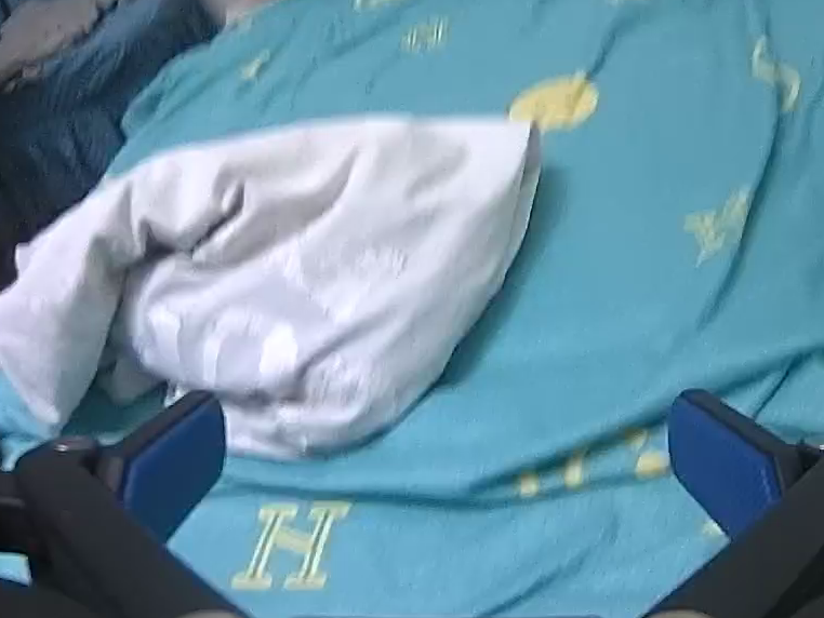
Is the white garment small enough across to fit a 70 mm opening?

no

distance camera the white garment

about 362 mm

